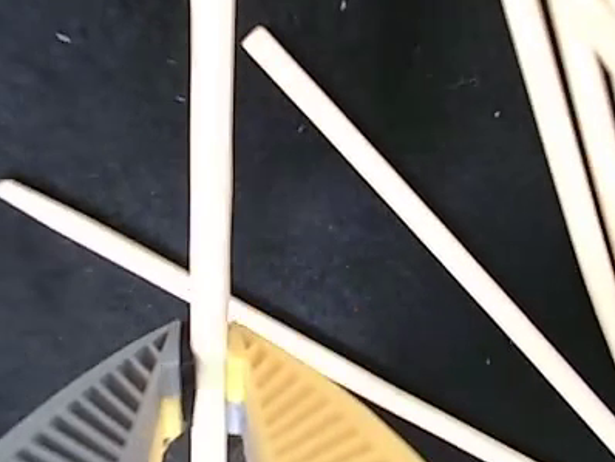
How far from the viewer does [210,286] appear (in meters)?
0.125

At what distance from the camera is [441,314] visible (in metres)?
0.161

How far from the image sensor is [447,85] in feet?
0.480

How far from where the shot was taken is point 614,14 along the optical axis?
14.0 centimetres

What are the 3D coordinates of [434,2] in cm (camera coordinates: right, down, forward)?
(2.5, -4.5, 14.1)

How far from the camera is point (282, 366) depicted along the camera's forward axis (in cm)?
11.9

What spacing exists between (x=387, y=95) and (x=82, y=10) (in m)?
0.065

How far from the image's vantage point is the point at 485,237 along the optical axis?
15.6cm

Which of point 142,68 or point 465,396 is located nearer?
point 142,68

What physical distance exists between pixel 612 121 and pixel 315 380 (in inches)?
3.21

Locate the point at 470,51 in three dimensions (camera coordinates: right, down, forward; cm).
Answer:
(3.2, -3.6, 14.4)

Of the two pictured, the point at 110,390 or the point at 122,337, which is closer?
the point at 110,390

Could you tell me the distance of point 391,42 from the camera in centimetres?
14.4

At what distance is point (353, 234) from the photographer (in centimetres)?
15.6

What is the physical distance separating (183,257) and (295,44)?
53 mm

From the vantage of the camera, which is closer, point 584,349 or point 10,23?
point 10,23
